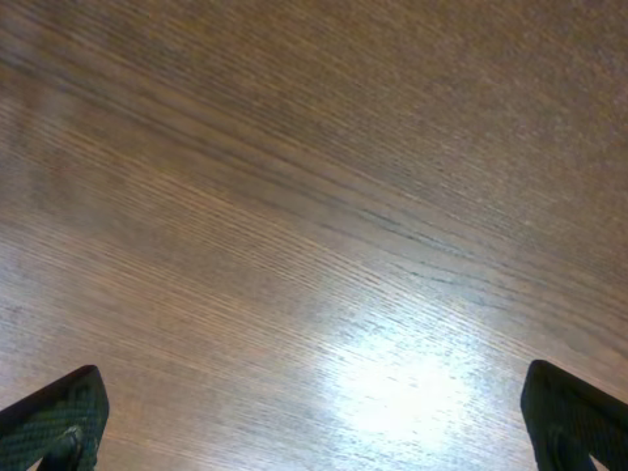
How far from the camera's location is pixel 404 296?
8.55 inches

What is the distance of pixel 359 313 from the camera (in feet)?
0.720

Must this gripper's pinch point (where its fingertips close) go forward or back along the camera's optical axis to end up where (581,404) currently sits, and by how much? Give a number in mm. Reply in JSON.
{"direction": "back", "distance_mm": 21}

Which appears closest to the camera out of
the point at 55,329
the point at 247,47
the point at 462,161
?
the point at 247,47

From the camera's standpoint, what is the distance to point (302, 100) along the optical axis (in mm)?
174

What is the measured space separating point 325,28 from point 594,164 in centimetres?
13.7

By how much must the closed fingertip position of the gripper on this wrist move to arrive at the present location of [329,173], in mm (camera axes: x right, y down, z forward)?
(7, -61, 93)

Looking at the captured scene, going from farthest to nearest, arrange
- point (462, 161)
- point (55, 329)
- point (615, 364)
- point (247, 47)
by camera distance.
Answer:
1. point (615, 364)
2. point (55, 329)
3. point (462, 161)
4. point (247, 47)

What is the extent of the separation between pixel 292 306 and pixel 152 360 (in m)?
0.080

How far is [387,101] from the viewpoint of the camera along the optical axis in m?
0.177

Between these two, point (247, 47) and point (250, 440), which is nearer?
point (247, 47)

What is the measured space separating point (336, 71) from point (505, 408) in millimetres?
220

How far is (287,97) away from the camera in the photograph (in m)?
0.174

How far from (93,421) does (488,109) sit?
0.586 feet

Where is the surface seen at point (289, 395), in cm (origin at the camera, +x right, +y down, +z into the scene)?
(-1.4, 9.1, 23.9)

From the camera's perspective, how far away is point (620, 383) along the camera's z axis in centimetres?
25.3

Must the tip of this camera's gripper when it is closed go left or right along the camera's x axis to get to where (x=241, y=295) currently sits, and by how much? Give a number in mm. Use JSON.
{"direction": "left", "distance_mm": 36}

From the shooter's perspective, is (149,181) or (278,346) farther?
(278,346)

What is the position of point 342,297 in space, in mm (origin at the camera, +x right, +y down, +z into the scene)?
(14, 31, 215)

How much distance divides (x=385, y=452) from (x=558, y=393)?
210mm

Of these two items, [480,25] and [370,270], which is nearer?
[480,25]

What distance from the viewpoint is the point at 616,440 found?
0.066 metres

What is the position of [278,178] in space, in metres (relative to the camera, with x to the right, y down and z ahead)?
(-0.016, -0.025, 0.187)

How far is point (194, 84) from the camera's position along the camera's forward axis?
17.0 centimetres

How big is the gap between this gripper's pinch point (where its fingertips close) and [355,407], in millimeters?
167

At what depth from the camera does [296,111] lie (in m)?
0.176

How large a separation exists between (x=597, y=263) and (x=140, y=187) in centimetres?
22.7
